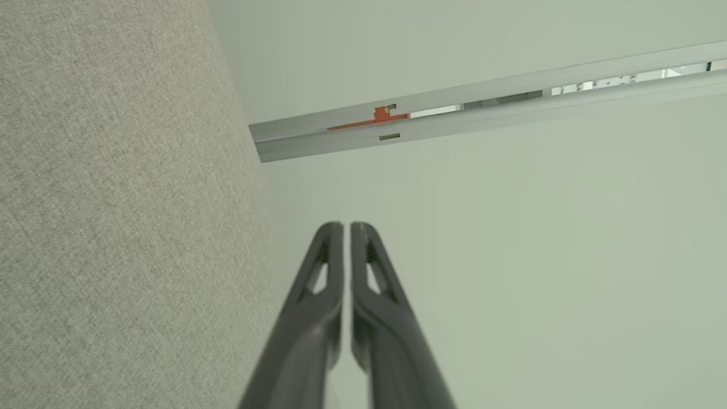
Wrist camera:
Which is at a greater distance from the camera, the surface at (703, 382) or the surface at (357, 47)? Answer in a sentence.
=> The farther one is the surface at (703, 382).
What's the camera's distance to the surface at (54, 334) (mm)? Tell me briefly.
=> 168 mm from the camera.
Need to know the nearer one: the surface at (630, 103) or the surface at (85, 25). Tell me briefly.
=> The surface at (85, 25), by the look of it.
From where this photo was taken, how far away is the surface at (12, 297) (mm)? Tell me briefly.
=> Around 153 mm.
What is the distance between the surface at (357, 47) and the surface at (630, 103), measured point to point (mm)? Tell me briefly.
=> Around 440 mm.
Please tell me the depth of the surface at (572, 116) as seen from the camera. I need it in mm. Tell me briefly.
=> Estimated at 740 mm.
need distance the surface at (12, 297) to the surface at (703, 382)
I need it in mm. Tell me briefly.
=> Around 1302 mm.
